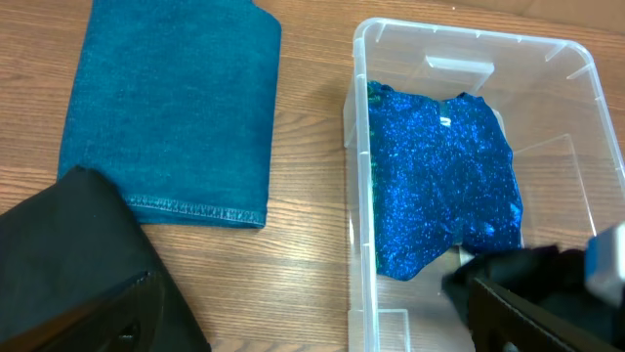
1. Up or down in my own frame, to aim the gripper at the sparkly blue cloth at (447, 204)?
Go down.
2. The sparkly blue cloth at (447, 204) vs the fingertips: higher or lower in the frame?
In the frame, the sparkly blue cloth at (447, 204) appears higher than the fingertips.
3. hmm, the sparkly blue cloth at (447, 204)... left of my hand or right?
From what I can see, right.
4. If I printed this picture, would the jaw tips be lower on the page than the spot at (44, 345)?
No.
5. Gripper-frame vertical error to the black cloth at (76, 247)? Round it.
It's 5 inches down in the gripper's frame.
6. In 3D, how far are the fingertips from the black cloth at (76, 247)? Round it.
Distance is 12 inches.
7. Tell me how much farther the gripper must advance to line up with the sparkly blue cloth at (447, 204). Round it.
The sparkly blue cloth at (447, 204): 10 inches.
